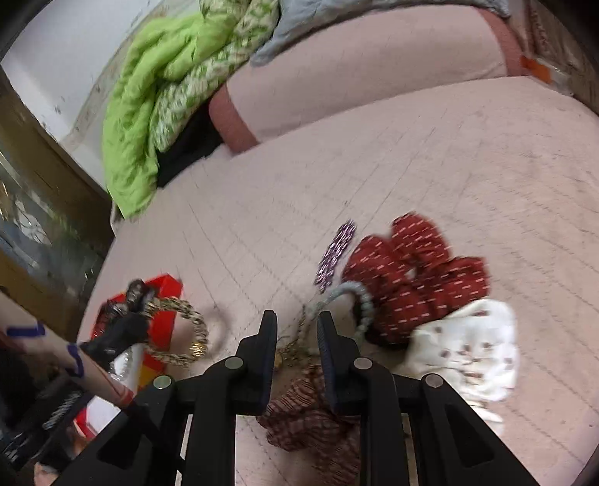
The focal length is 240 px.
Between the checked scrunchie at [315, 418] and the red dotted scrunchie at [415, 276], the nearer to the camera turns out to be the checked scrunchie.
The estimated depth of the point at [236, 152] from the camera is 0.524 m.
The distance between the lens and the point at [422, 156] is 0.223 m.
